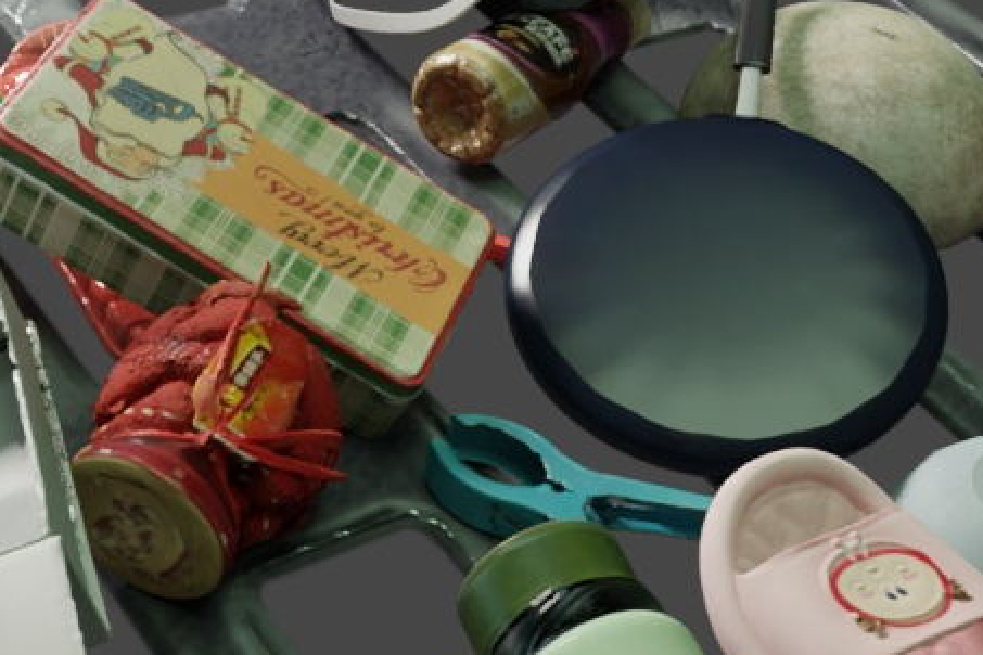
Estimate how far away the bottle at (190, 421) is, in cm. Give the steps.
Edge pixels: (94, 557), (328, 363)
Real size ≈ 11.4 cm
Size in pixels = √((328 - 94)² + (557 - 363)²) = 304 px
Focal length ≈ 1990 px
Depth = focal length · real size / size in pixels = 1990 · 11.4 / 304 = 74.6 cm
